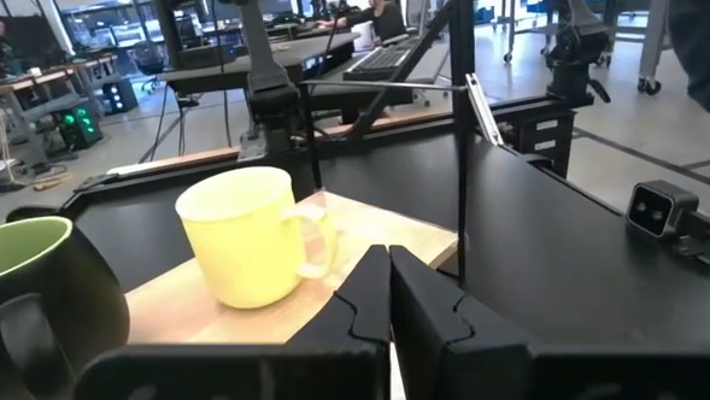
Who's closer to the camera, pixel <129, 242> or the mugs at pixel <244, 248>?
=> The mugs at pixel <244, 248> is closer.
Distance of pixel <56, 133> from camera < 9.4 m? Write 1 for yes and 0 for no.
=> 1
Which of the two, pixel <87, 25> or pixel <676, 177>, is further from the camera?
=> Pixel <87, 25> is further.
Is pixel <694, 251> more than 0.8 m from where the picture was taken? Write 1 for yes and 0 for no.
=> 0
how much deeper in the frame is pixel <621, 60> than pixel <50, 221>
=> Roughly 3.99 m farther from the camera.
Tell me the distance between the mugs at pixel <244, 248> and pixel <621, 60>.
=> ~5.20 m
